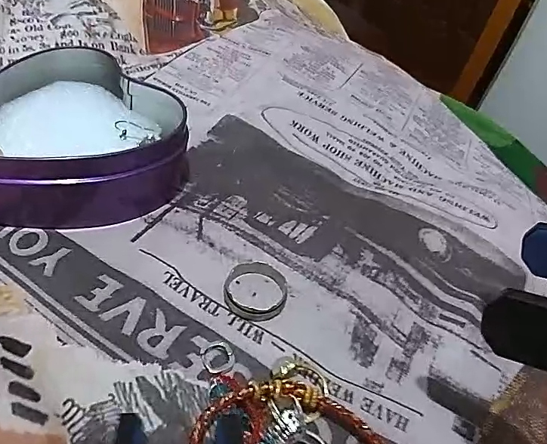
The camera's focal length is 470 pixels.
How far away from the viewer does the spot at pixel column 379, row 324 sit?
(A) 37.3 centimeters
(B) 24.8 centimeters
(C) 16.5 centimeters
(C) 16.5 centimeters
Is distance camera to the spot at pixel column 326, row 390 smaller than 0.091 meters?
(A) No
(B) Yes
(A) No
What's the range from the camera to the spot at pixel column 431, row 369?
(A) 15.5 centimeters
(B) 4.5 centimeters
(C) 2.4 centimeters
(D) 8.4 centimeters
(A) 15.5 centimeters
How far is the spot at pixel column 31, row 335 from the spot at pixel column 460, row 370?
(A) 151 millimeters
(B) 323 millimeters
(A) 151 millimeters
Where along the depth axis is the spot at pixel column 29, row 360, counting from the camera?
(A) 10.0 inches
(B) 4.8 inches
(B) 4.8 inches
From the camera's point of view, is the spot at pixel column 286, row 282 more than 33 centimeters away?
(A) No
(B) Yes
(A) No
